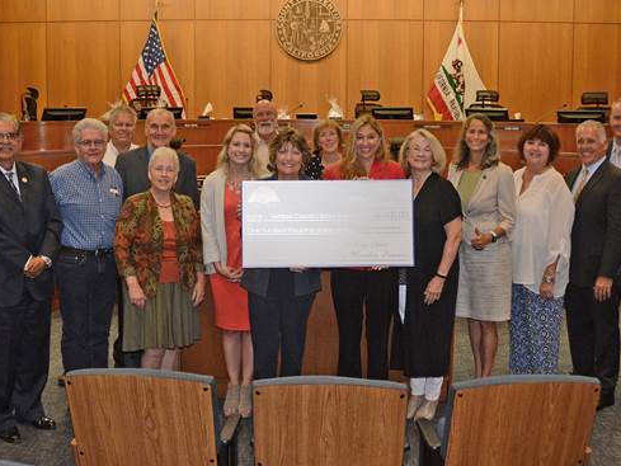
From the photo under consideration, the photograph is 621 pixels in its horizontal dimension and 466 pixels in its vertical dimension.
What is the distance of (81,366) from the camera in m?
4.00

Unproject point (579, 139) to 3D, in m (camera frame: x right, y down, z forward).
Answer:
(1.41, -0.49, 4.12)

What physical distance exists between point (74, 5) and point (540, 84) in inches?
304

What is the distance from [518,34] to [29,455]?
11.0 meters

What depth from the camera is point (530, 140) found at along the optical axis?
4040 mm

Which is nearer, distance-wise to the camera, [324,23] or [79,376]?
[79,376]

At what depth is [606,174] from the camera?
13.4ft

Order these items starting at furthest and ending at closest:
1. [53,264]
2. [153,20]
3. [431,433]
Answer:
1. [153,20]
2. [53,264]
3. [431,433]

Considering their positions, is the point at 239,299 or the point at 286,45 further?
the point at 286,45

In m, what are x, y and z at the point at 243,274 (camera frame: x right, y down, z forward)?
(-0.32, 0.20, 3.74)

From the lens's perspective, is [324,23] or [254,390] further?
[324,23]

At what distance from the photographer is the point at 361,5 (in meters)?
12.6

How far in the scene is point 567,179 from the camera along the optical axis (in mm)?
4465

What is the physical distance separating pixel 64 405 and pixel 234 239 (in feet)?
4.75

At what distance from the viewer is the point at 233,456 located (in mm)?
2499

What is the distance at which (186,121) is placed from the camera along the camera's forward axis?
1003 cm

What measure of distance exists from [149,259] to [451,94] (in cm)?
883

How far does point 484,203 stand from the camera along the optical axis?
3.99 m

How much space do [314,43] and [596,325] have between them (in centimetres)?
924

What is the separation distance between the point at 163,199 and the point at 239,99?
9.37m

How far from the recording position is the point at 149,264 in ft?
12.2

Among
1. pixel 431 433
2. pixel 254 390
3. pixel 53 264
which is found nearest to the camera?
pixel 254 390

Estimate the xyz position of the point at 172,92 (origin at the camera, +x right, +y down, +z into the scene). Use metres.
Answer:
(-2.09, -2.13, 11.86)
